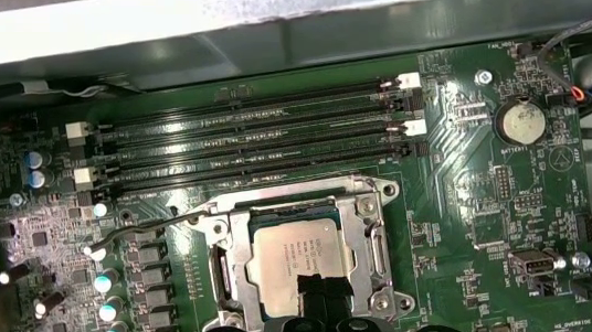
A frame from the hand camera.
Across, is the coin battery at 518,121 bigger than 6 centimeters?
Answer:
no
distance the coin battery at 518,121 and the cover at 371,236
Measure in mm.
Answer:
87 millimeters
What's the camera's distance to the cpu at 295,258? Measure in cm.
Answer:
Maybe 20.0 centimeters.
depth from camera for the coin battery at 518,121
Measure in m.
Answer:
It's 0.202 meters away.
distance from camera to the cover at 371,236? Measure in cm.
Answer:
Around 20.3 centimeters.
